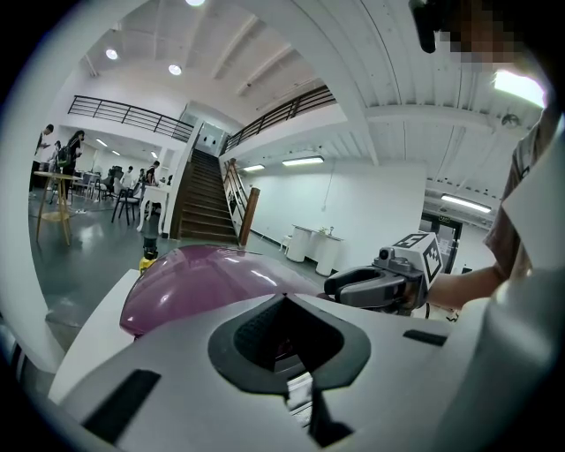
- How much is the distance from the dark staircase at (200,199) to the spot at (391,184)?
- Best guess: 13.9 ft.
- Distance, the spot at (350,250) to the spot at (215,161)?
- Just about 19.3 ft.
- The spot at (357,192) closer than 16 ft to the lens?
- yes
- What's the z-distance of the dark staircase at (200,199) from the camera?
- Close to 9.9 ft.
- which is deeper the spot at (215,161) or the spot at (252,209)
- That's the spot at (215,161).
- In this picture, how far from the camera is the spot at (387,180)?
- 6.9 ft, roughly.
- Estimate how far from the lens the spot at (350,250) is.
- It's 8.2 ft away.
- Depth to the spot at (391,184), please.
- Its depth is about 6.7 ft.
